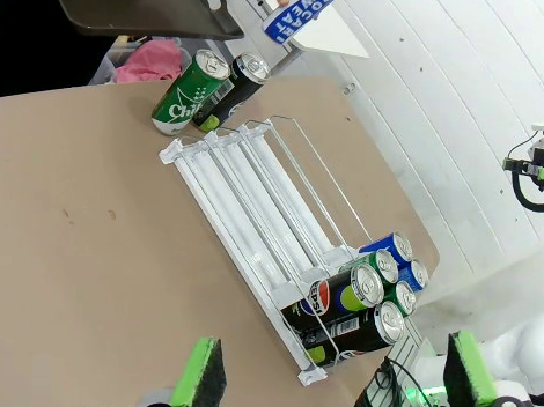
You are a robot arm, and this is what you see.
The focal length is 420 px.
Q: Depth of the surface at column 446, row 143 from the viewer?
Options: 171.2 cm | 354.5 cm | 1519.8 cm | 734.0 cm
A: 171.2 cm
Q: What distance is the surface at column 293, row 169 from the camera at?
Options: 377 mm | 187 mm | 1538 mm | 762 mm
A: 762 mm
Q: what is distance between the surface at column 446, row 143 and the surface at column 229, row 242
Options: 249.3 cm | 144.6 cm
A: 144.6 cm
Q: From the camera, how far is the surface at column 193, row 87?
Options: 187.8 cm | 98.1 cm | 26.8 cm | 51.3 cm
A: 51.3 cm
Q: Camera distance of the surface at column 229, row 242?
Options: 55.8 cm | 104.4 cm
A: 55.8 cm
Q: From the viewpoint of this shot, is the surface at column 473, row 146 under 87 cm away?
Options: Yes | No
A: No
